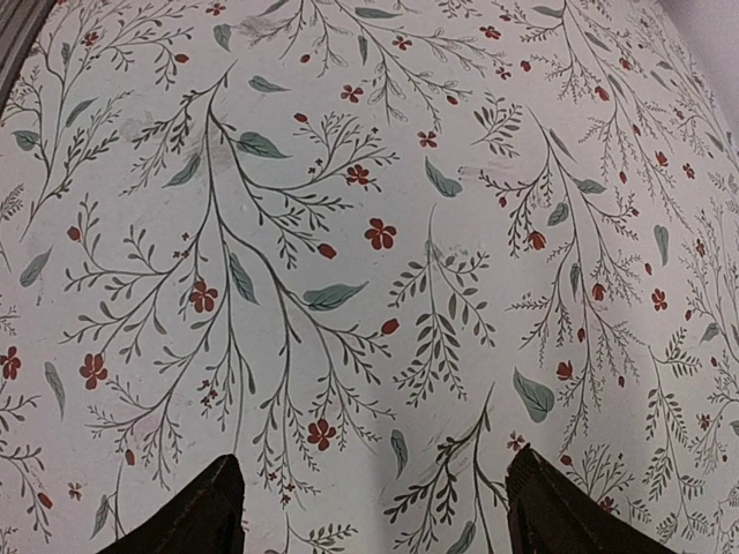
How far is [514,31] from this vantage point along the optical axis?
264 millimetres

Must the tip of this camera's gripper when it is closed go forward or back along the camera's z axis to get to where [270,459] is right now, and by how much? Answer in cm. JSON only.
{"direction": "forward", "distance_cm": 7.6}

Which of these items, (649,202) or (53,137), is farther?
(649,202)

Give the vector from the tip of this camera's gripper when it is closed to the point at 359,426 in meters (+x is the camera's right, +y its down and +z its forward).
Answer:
(-0.007, 0.020, 0.086)

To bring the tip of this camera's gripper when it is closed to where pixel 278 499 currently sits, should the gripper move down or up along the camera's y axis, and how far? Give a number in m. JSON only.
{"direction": "down", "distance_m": 0.055}

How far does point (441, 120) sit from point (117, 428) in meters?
0.252

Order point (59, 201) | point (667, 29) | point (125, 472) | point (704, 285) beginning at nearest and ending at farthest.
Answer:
point (125, 472) → point (59, 201) → point (704, 285) → point (667, 29)

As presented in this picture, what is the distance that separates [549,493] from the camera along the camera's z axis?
0.070 m

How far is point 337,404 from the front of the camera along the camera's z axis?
18.1 centimetres

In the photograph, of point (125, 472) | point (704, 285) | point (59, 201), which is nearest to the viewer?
point (125, 472)

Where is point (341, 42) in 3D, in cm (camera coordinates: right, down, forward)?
(-2.0, -15.7, 23.4)

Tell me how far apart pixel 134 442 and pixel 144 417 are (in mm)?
15

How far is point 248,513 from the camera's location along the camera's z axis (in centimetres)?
16.1

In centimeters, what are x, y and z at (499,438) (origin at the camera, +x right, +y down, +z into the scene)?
(6.7, 8.5, 18.7)

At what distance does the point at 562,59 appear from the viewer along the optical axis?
0.265 metres

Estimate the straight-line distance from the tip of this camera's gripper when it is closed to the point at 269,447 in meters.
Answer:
0.096

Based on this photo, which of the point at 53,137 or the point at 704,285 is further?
the point at 704,285

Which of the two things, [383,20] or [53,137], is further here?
[383,20]

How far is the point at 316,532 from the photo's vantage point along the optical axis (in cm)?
16.3

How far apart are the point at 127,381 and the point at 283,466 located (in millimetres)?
89

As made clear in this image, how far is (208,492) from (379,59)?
9.93 inches

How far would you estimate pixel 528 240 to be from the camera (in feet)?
0.710

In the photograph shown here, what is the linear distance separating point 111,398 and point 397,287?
0.159 metres

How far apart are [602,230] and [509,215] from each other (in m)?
0.072

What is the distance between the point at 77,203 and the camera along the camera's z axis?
0.183 meters

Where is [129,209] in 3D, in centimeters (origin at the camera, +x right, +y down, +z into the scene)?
(-13.3, -3.6, 18.7)

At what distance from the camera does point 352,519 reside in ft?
0.549
